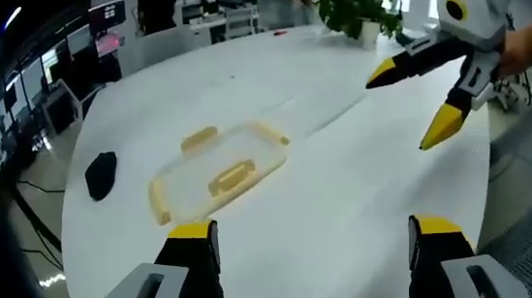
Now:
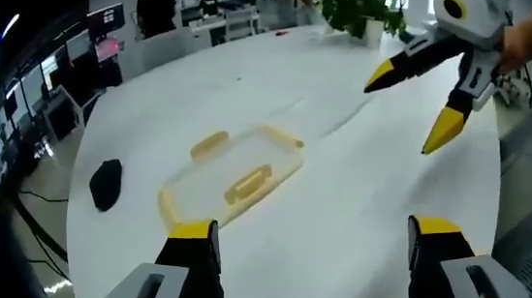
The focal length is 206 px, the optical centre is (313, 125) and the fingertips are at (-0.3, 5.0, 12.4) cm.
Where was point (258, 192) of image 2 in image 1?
[241, 184]
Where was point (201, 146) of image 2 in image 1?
[191, 140]
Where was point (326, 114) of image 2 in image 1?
[315, 113]
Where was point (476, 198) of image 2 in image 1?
[470, 200]
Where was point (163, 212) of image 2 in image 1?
[153, 202]
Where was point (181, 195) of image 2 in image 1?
[171, 187]
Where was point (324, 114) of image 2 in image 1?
[313, 113]
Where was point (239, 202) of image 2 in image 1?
[223, 194]
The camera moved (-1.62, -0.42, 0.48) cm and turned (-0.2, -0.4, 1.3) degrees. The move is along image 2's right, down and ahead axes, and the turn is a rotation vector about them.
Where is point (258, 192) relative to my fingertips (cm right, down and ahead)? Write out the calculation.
Match in image 1: (241, 184)
Lens distortion: too large to triangulate
Estimated depth ≈ 20.4 cm
Right of the camera ≈ -5.8 cm
Down from the camera ≈ 7.0 cm
From the fingertips = (right, down, depth) - fingertips = (-5.8, 7.0, 20.4) - (-0.3, 5.0, 12.4) = (-5.5, 2.0, 8.0) cm
Between the fingers? no
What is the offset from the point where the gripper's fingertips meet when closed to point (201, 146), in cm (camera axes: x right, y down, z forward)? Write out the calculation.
Match in image 1: (191, 140)
Lens distortion: too large to triangulate
Estimated depth ≈ 23.7 cm
Right of the camera ≈ -14.5 cm
Down from the camera ≈ 2.7 cm
From the fingertips = (right, down, depth) - fingertips = (-14.5, 2.7, 23.7) - (-0.3, 5.0, 12.4) = (-14.2, -2.3, 11.3) cm
Between the fingers? no
